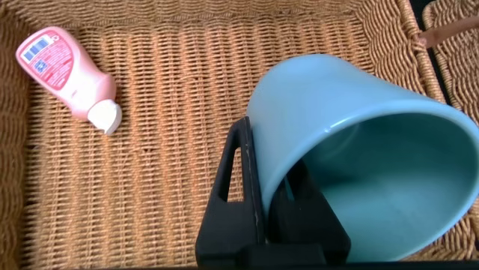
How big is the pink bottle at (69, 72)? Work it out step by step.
True size ≈ 11.8 cm
Edges: (30, 36), (120, 121)
Apparent size = √((120 − 30)² + (121 − 36)²) = 124 px
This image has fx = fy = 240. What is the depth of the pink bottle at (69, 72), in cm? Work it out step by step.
Distance from the camera = focal length × true size / apparent size = 240 × 11.8 / 124 = 22.8 cm
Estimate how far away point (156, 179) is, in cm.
24.1
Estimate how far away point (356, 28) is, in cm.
30.1
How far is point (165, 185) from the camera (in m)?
0.240
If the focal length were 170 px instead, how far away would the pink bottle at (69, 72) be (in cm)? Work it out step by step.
Distance from the camera = focal length × true size / apparent size = 170 × 11.8 / 124 = 16.2 cm
